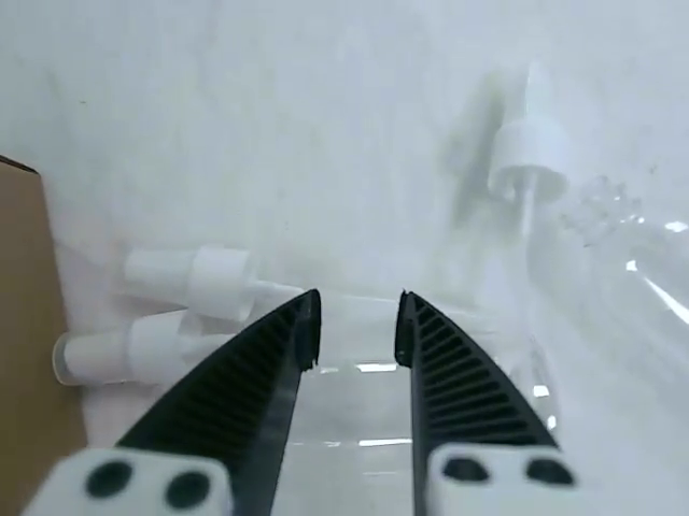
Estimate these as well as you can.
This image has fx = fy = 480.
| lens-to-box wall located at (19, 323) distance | 6 inches |
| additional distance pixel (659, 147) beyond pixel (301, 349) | 2 inches |
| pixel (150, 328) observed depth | 6 inches |
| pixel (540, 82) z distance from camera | 7 inches |
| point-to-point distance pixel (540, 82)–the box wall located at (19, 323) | 8 inches |
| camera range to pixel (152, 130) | 7 inches |
